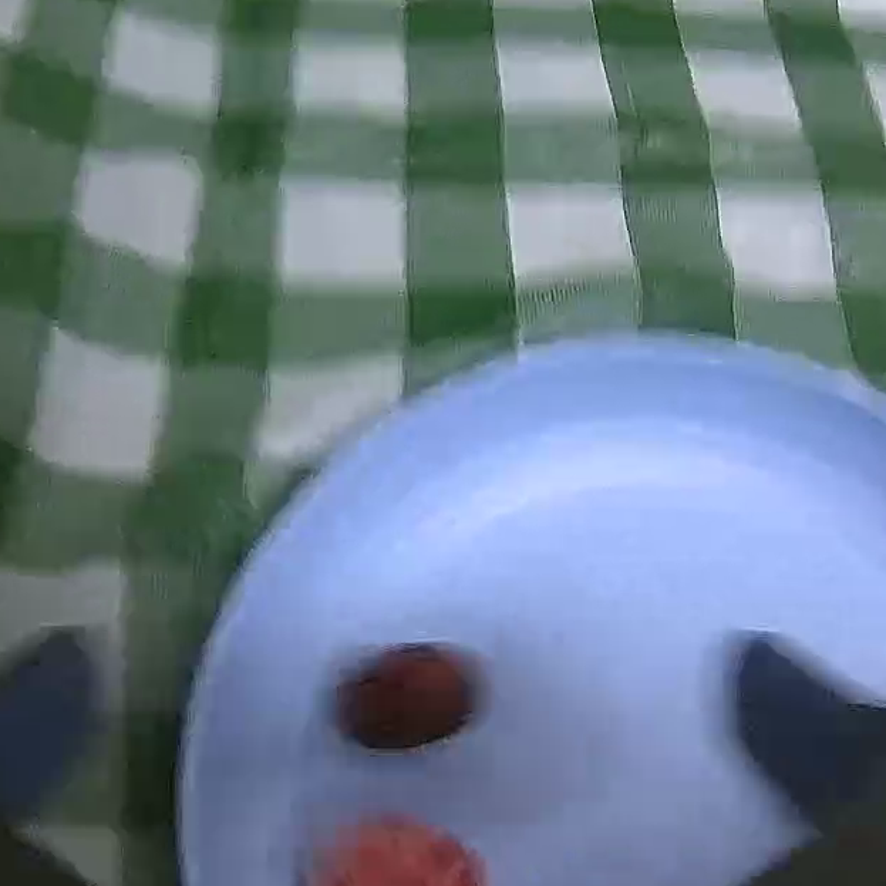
1. 1.5 cm of clearance, enough for the dark red fruit?
(A) No
(B) Yes
A
2. Need to know the nearer one: the dark red fruit or the cloth.
(A) the cloth
(B) the dark red fruit
B
